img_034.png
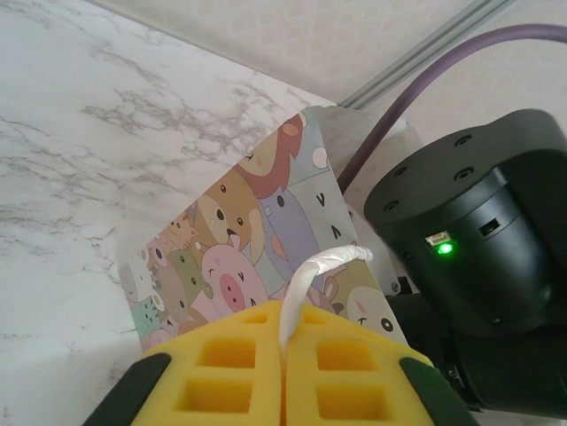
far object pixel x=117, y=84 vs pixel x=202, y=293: pixel x=117, y=84
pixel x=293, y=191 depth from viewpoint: 158 millimetres
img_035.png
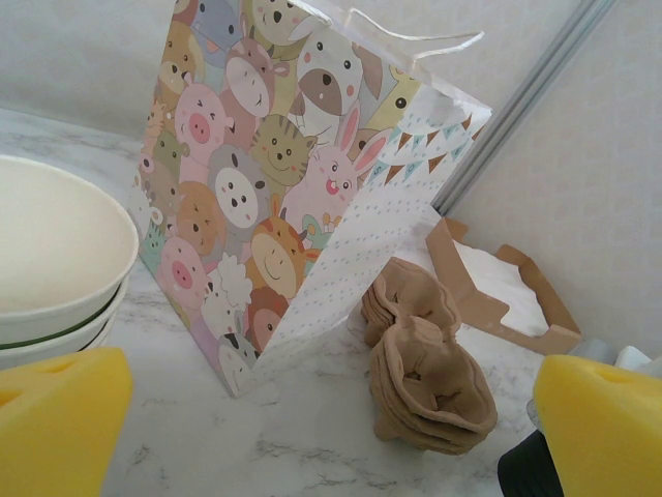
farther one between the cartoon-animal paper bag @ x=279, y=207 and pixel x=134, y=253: the cartoon-animal paper bag @ x=279, y=207
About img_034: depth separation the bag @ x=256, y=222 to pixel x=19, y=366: 76 millimetres
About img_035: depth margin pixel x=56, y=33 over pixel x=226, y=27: 196 millimetres
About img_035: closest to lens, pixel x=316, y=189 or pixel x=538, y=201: pixel x=316, y=189
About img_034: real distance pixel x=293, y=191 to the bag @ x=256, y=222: 33 millimetres
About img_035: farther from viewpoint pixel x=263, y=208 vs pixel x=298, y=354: pixel x=298, y=354
